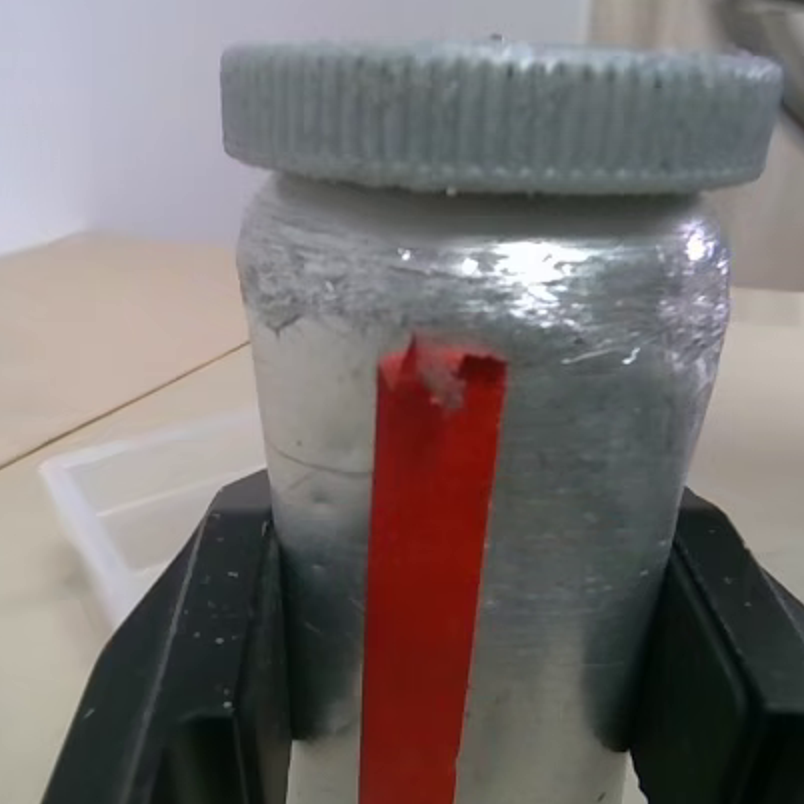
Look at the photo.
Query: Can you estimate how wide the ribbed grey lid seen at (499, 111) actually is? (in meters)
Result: 0.010 m or so.
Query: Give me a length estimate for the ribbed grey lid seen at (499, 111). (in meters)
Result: That's around 0.045 m.
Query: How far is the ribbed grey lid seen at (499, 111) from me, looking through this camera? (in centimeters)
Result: It's 5.4 cm away.
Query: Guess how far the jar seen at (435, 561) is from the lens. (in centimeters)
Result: The camera is 6.1 cm from the jar seen at (435, 561).
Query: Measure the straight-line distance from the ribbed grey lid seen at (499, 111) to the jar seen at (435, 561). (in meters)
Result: Close to 0.033 m.
